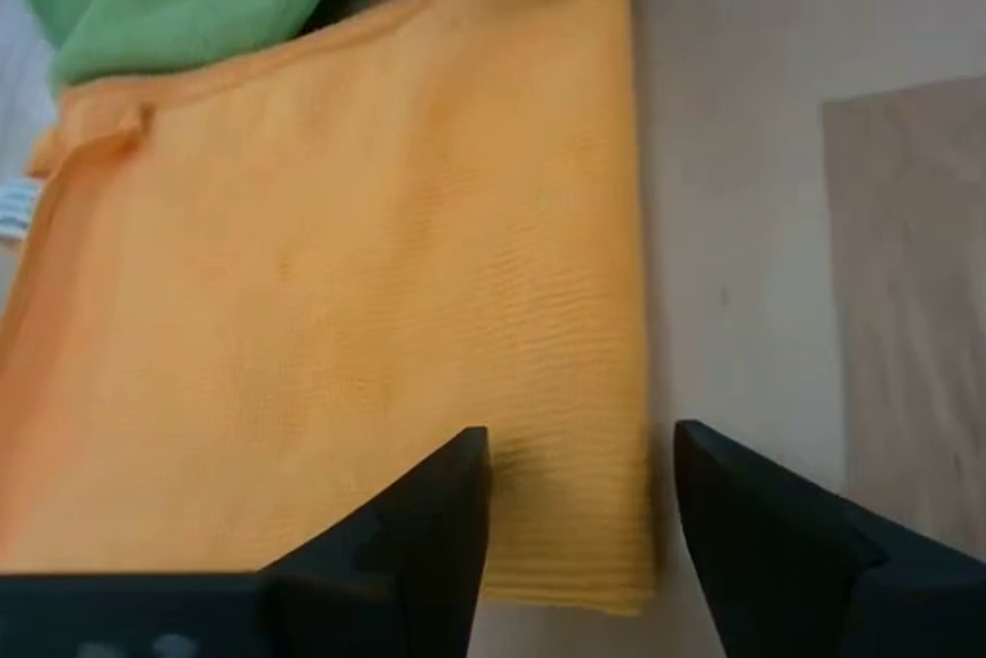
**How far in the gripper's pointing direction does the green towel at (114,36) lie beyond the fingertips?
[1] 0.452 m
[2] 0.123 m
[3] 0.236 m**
[2] 0.123 m

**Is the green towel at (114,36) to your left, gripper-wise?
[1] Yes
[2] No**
[1] Yes

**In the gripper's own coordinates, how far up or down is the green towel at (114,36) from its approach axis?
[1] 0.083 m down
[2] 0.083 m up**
[2] 0.083 m up

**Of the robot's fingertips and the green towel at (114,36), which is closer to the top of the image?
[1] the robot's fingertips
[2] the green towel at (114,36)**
[2] the green towel at (114,36)

